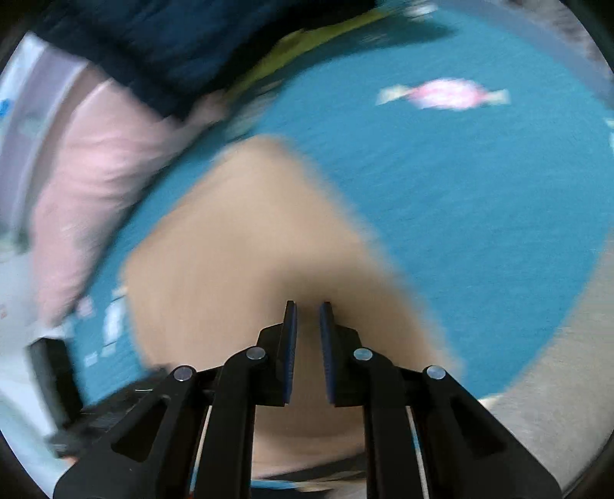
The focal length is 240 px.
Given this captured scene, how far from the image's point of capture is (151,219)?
0.358 metres

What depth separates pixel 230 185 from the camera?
18.8cm

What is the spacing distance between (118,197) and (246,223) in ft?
1.109

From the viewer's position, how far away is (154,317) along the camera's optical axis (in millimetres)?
190

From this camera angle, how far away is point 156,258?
20.2 cm

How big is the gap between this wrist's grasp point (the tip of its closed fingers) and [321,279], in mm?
31

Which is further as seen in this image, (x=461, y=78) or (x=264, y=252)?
(x=461, y=78)

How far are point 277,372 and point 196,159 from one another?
37.8 cm

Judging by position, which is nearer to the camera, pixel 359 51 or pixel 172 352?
pixel 172 352

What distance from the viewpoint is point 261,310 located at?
155 mm

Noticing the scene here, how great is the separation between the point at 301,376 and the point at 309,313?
0.042 meters

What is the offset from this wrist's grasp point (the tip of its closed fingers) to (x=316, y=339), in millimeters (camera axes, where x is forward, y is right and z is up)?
(12, 4, -18)

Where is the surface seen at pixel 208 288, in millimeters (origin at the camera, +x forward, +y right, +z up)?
(171, -76, -28)

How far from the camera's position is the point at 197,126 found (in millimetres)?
295

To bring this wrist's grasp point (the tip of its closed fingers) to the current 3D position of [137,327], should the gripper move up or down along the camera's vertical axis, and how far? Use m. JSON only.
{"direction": "down", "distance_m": 0.044}

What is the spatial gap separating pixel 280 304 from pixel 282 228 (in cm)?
5.2

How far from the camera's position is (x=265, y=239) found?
16.5cm

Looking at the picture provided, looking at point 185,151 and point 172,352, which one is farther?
point 185,151

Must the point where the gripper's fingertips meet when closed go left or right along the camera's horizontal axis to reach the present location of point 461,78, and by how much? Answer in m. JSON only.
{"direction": "right", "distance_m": 0.207}

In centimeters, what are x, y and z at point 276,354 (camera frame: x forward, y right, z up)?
(7.9, -1.1, -3.6)

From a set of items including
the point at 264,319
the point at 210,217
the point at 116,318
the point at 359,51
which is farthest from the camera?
the point at 116,318

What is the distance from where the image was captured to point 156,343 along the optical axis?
18.5cm

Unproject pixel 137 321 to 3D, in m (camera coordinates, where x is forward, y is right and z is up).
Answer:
(0.199, -0.182, -0.075)

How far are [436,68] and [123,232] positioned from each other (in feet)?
2.140

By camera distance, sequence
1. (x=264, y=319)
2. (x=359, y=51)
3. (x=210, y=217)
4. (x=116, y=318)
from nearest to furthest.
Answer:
(x=264, y=319), (x=210, y=217), (x=359, y=51), (x=116, y=318)

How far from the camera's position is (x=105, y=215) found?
1.081 feet
